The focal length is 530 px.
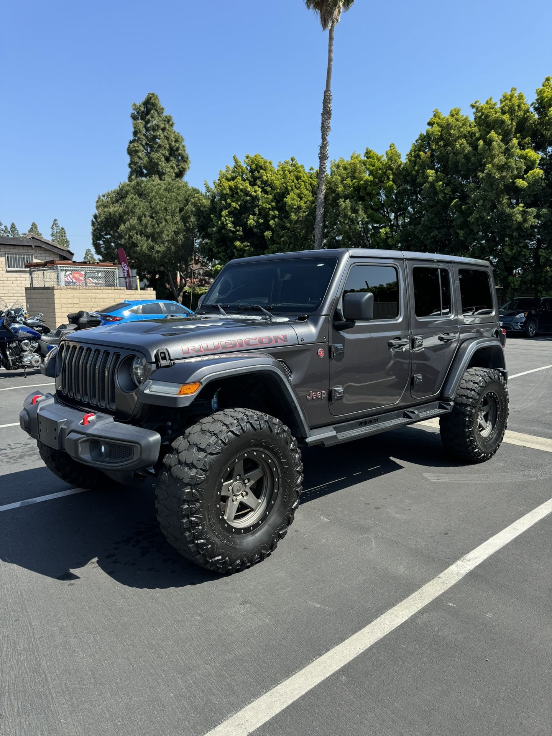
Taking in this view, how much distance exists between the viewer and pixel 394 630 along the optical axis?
2.68m

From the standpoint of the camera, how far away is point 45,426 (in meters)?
3.46

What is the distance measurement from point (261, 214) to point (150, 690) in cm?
2988

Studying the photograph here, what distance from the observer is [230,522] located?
3270 mm

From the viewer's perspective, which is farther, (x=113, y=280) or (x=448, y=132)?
(x=448, y=132)

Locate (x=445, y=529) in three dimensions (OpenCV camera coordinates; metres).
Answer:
(1.22, 1.16, 3.83)

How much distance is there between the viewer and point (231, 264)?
5.00 meters

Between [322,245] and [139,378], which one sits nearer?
[139,378]

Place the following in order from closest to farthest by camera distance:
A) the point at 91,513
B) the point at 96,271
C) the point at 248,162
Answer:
1. the point at 91,513
2. the point at 96,271
3. the point at 248,162

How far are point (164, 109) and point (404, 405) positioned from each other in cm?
4864

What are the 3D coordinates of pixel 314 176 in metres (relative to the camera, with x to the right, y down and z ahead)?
(2.19, -10.98, 30.66)

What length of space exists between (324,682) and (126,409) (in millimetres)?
1851

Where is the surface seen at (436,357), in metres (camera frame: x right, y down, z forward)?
(1.47, -0.10, 4.88)

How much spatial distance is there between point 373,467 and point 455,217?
20.5m

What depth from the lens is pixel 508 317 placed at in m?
20.7

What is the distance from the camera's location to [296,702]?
7.25ft

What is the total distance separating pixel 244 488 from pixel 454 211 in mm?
22700

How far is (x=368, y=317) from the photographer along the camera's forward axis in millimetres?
3818

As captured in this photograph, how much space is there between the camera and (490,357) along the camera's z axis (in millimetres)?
5684

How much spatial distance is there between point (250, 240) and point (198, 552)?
2934 centimetres

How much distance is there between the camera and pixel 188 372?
3057 millimetres

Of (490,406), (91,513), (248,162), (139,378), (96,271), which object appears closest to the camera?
(139,378)
